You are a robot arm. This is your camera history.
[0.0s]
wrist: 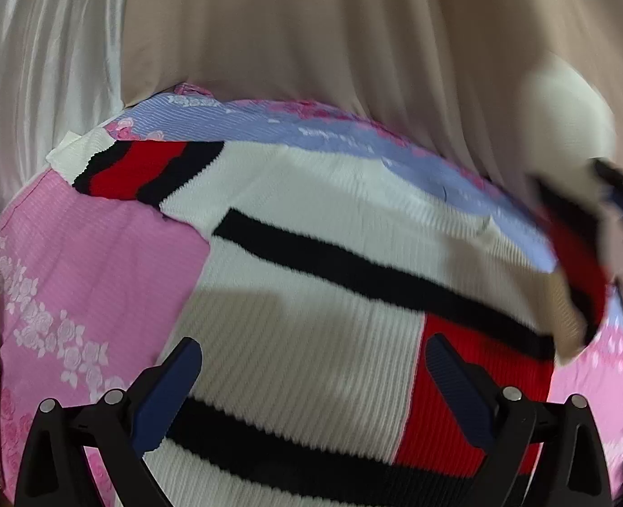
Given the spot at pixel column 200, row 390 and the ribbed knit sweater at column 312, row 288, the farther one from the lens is the ribbed knit sweater at column 312, row 288.
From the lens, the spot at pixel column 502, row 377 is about 24.0 cm away.
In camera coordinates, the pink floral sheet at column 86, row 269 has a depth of 22.2 cm.
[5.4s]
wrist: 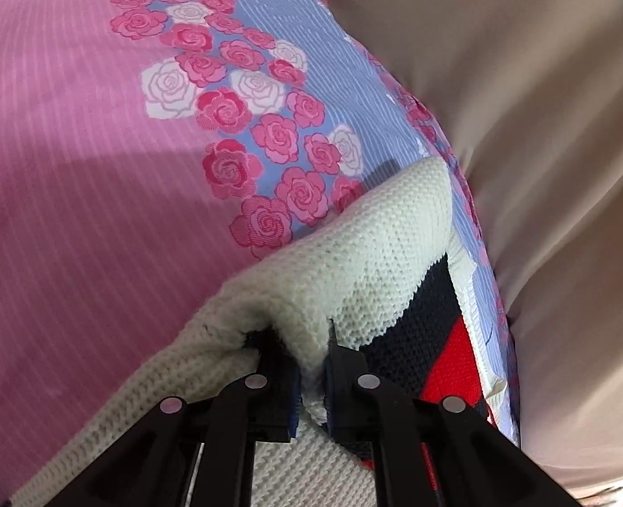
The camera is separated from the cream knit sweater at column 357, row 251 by 13.0 cm.
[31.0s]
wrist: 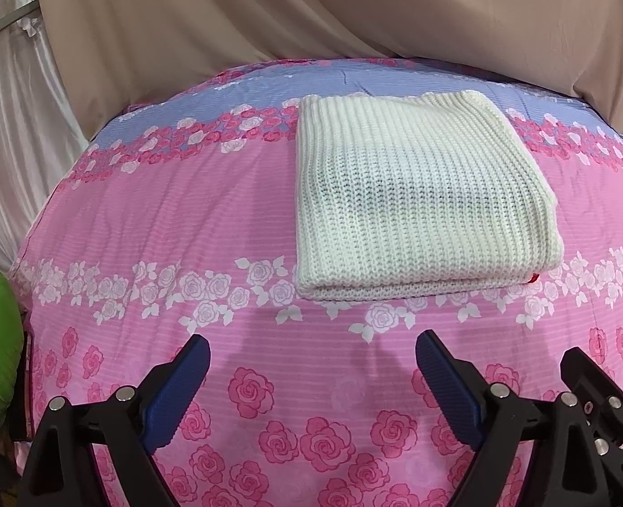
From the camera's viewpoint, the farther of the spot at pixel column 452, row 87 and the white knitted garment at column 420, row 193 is the spot at pixel column 452, row 87.
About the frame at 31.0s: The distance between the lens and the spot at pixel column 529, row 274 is 17.4 cm.
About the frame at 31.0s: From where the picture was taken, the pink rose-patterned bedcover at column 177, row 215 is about 29.3 cm away.
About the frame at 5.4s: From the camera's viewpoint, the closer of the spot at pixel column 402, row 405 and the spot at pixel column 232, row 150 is the spot at pixel column 402, row 405.
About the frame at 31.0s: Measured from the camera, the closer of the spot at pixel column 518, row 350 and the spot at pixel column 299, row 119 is the spot at pixel column 518, row 350.
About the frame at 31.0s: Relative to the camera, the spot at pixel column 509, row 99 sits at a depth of 36.6 cm.
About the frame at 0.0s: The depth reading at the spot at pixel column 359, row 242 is 30.7 cm.
